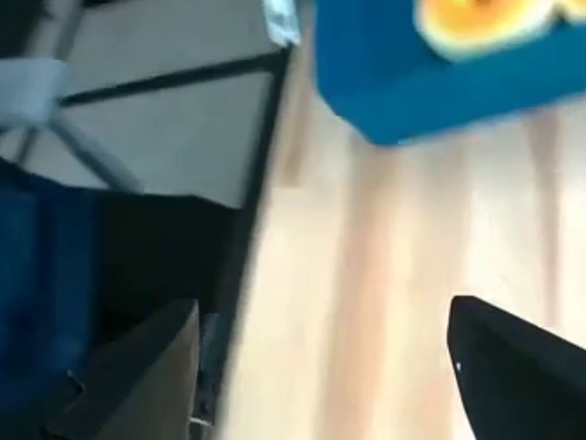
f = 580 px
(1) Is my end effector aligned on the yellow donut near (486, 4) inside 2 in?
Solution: no
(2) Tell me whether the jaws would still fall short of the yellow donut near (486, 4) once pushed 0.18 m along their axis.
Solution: yes
